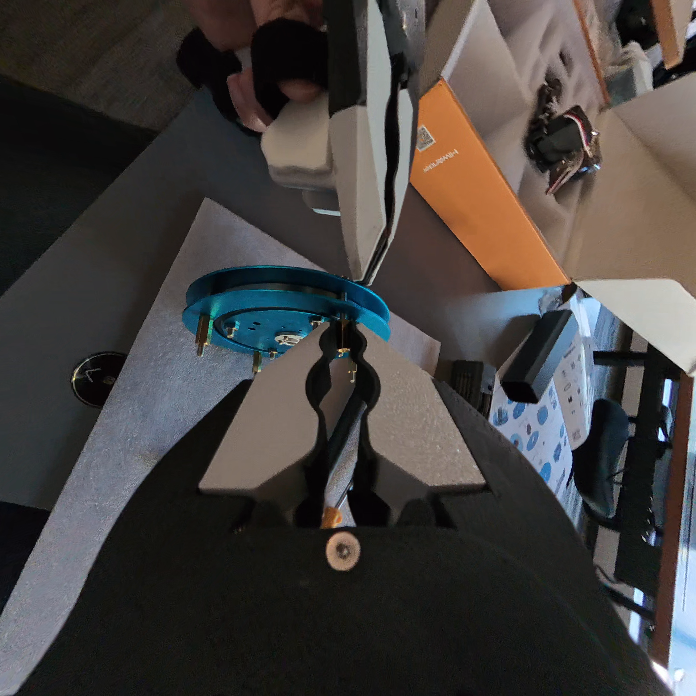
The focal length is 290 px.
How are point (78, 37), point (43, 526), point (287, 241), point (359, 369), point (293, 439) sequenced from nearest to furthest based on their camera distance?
1. point (293, 439)
2. point (359, 369)
3. point (43, 526)
4. point (287, 241)
5. point (78, 37)

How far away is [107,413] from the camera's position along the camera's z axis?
0.180 m

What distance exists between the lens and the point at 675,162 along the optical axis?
1.588 ft

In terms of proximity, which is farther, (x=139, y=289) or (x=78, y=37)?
(x=78, y=37)

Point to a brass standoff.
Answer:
(341, 332)

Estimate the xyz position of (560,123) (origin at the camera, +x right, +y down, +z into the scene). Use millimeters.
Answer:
(223, -236, 307)

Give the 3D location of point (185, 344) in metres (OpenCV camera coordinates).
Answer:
(-0.113, -0.002, 0.204)

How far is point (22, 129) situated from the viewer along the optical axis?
247 millimetres

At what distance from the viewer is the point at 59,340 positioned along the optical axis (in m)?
0.170

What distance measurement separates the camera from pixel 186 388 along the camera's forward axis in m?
0.204

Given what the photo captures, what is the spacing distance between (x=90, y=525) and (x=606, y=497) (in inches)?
74.73

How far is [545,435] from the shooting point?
0.501 m

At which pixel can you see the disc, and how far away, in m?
[264,298], 0.138 m

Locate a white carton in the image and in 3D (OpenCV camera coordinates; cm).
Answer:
[621,225], at (40.2, -18.0, 42.8)

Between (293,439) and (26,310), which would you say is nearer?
(293,439)

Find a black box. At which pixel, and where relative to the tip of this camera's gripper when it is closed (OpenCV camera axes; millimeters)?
(539, 360), offset (280, 32, 271)

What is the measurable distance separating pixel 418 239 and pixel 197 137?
0.758 ft

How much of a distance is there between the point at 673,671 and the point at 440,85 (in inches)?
58.23

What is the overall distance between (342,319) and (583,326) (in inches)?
26.97

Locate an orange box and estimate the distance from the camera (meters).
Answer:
(479, 203), 0.312 meters

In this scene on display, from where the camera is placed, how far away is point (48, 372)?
0.548ft

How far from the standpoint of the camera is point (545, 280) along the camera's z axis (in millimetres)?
379
